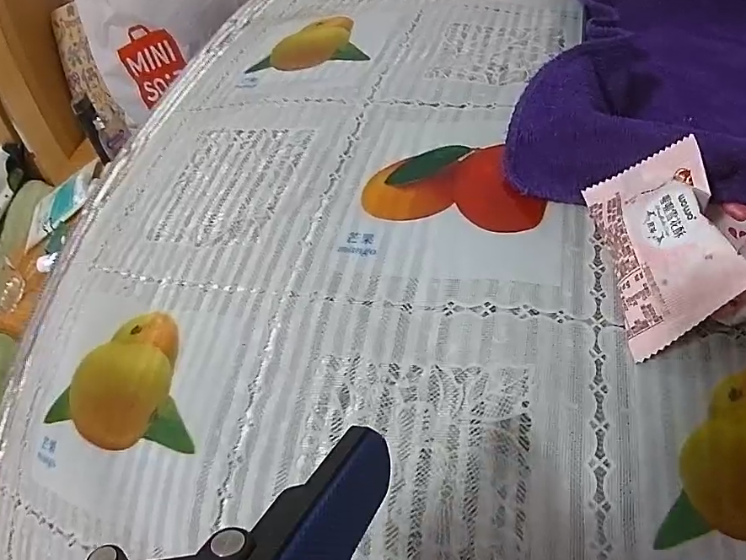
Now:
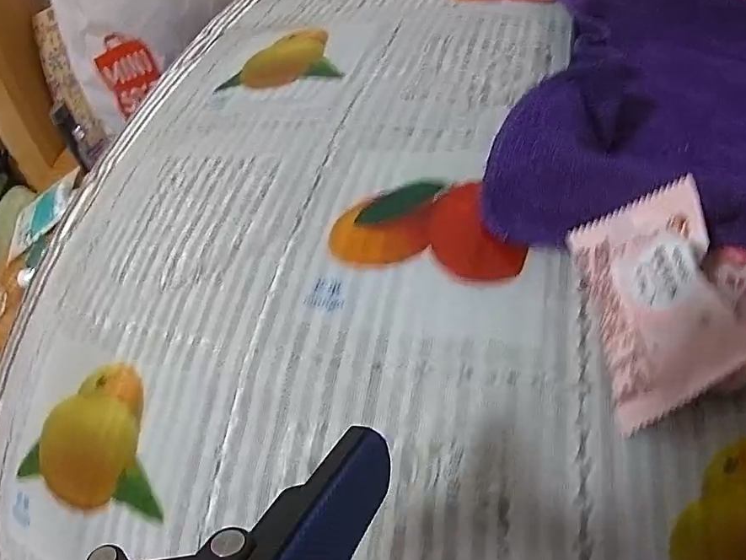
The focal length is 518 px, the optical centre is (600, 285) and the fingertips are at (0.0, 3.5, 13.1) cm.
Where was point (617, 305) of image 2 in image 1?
[629, 248]
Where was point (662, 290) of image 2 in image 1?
[668, 233]
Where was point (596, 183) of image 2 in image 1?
[609, 142]
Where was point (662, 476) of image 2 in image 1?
[672, 400]
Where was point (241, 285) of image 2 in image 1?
[276, 239]
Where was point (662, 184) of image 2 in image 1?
[667, 144]
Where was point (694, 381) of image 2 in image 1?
[700, 312]
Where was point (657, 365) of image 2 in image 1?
[665, 299]
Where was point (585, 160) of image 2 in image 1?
[599, 122]
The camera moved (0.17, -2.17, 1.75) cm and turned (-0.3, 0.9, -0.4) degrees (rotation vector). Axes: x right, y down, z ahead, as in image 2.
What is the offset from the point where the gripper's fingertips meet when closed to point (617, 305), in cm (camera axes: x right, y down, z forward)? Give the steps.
In image 1: (629, 248)
Lens distortion: small
Corrected for the turn = (629, 248) rotated by (0.3, -0.9, 0.4) degrees = (621, 245)
Disparity in y = 245 - 305 = -60 px
Pixels from centre = 245 - 285 = -40 px
Depth = (focal length * move down - pixels from centre * move ahead) / disparity = (518 * (-2.17) - (-40) * 1.75) / (-60) = (-1124.06 - (-70)) / (-60) = -1054.06 / (-60) = 17.6 cm
Right of the camera = (x - centre x) * depth / focal length = (617 - 600) * 17.6 / 518 = 0.6 cm
Down from the camera = (y - centre y) * depth / focal length = (305 - 285) * 17.6 / 518 = 0.7 cm
Offset = (right, down, depth) - fingertips = (0.6, 0.7, 17.6) - (0.0, 3.5, 13.1) = (0.6, -2.8, 4.5) cm
Between the fingers? no
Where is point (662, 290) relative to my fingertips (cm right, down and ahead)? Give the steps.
In image 1: (668, 233)
Lens distortion: small
Corrected for the turn = (668, 233) rotated by (0.3, -0.9, 0.4) degrees = (660, 231)
Disparity in y = 231 - 290 = -59 px
Pixels from centre = 231 - 285 = -54 px
Depth = (focal length * move down - pixels from centre * move ahead) / disparity = (518 * (-2.17) - (-54) * 1.75) / (-59) = (-1124.06 - (-94.5)) / (-59) = -1029.56 / (-59) = 17.5 cm
Right of the camera = (x - centre x) * depth / focal length = (662 - 600) * 17.5 / 518 = 2.1 cm
Down from the camera = (y - centre y) * depth / focal length = (290 - 285) * 17.5 / 518 = 0.2 cm
Offset = (right, down, depth) - fingertips = (2.1, 0.2, 17.5) - (0.0, 3.5, 13.1) = (2.1, -3.3, 4.4) cm
Between the fingers? no
